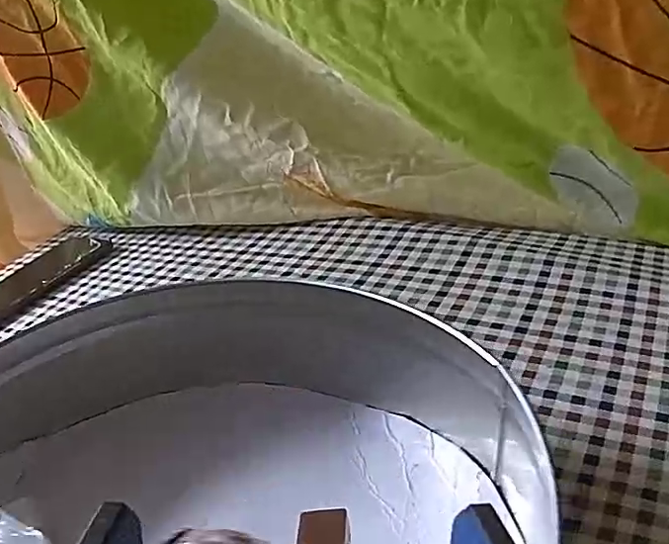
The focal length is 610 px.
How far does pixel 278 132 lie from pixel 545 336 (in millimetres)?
252

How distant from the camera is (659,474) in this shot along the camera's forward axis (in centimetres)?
21.3

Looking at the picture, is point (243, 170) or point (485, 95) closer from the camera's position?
point (485, 95)

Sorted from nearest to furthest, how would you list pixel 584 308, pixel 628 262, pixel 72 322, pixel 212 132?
pixel 72 322, pixel 584 308, pixel 628 262, pixel 212 132

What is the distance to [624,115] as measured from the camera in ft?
1.080

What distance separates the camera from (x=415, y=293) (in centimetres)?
37.0

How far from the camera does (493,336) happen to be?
31.7 centimetres

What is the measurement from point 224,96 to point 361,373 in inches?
11.05

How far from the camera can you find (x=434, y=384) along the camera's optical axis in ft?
0.740

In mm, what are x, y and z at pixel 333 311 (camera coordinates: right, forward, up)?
(0, 250, -16)

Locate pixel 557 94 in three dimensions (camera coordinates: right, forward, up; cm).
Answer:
(13.6, 34.3, 11.1)

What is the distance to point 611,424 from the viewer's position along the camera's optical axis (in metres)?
0.244

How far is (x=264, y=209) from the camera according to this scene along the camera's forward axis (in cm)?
49.0

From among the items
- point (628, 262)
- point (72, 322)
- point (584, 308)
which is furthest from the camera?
point (628, 262)

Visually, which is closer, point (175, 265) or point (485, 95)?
point (485, 95)

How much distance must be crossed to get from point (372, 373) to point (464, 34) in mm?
220

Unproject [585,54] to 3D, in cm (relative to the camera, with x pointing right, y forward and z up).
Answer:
(14.7, 32.0, 13.0)

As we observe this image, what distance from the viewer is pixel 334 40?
0.390 metres

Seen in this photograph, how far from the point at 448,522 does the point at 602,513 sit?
62 millimetres

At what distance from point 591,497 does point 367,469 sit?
0.092m

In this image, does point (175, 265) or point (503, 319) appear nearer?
point (503, 319)

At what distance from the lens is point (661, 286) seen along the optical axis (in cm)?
33.2

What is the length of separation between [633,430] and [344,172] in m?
0.283
